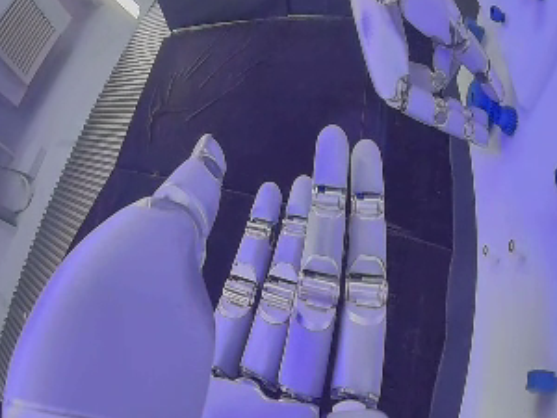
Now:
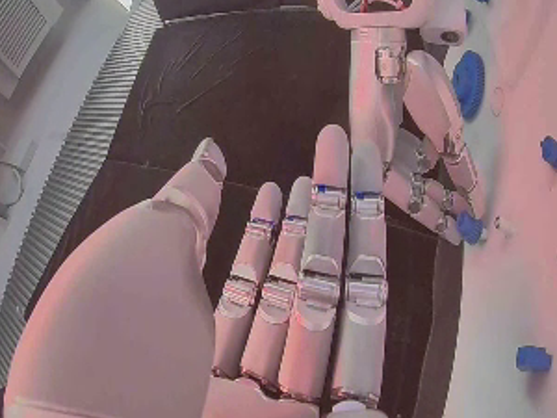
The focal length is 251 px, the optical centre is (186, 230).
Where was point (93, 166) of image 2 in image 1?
[101, 174]
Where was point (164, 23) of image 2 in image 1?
[172, 32]
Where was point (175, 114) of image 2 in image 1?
[183, 123]
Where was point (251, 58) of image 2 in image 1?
[259, 67]
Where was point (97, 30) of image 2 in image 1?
[105, 39]
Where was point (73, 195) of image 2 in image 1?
[81, 203]
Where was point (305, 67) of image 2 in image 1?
[313, 76]
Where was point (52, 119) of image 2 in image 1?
[61, 127]
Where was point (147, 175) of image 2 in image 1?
[156, 184]
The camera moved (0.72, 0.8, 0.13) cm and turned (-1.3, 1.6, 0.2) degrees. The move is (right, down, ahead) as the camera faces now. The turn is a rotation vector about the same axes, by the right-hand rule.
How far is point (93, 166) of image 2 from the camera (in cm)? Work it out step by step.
In image 1: (101, 174)
Lens distortion: too large to triangulate
Estimated depth: about 129.4 cm
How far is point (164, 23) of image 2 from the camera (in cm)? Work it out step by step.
In image 1: (172, 32)
Lens distortion: too large to triangulate
Estimated depth: about 136.7 cm
